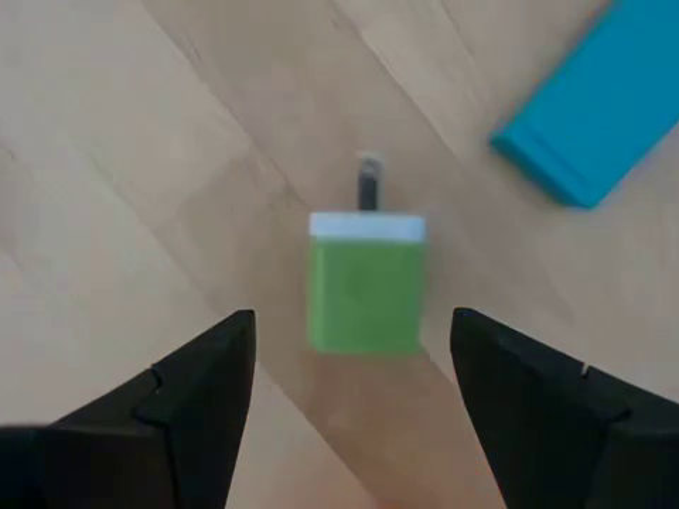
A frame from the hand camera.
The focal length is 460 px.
- Counting the blue block located at column 664, row 44 and the green plug-in charger, how many lie further left in the image than the green plug-in charger: none or one?
A. none
B. one
- A.
- The arm sets a ruler down so it separates the blue block located at column 664, row 44 from the green plug-in charger. Which side of the ruler is the blue block located at column 664, row 44 on in the image, left or right?
A. left
B. right
- B.
- Turn the image a quarter turn counterclockwise. Which of the blue block located at column 664, row 44 or the green plug-in charger would then be further left?
A. the blue block
B. the green plug-in charger
- A.
